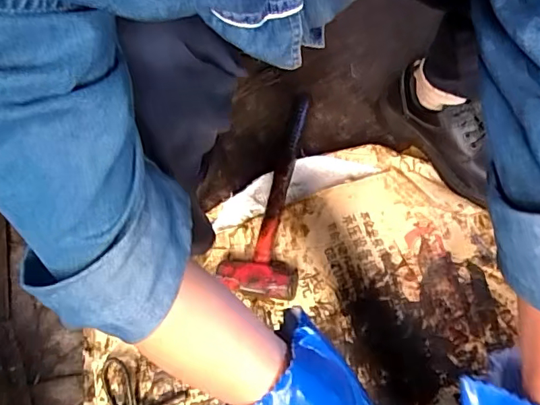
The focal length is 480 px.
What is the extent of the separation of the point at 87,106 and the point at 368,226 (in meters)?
0.500

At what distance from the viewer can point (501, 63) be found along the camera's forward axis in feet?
0.844

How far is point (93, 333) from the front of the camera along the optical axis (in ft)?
2.099

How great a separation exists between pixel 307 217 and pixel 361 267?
4.20 inches

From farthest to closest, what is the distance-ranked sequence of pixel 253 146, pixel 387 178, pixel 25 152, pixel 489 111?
pixel 253 146, pixel 387 178, pixel 489 111, pixel 25 152

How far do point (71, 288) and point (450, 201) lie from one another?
537 mm

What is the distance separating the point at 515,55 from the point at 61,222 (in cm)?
25.8

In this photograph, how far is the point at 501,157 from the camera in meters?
0.278

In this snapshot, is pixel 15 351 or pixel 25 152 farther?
pixel 15 351

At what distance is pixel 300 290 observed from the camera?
0.671 meters

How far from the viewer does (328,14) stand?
361 millimetres

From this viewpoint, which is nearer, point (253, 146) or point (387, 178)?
point (387, 178)

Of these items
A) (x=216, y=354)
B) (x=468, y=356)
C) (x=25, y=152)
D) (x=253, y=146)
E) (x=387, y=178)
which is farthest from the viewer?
(x=253, y=146)

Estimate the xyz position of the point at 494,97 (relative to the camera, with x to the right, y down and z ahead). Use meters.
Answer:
(0.129, -0.060, 0.278)

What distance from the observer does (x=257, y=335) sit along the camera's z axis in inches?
14.76

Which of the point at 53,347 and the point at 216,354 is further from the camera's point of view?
the point at 53,347

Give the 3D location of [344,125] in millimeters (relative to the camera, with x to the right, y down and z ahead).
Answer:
(121, -125, 784)

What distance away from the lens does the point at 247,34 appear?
306 millimetres

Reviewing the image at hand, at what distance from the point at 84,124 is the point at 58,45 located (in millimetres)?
37

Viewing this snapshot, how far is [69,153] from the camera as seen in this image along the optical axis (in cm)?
24.6

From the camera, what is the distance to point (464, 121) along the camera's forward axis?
66.3 centimetres

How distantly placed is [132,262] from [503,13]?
239mm

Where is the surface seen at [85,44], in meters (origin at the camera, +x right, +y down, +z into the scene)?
(-0.085, -0.073, 0.225)
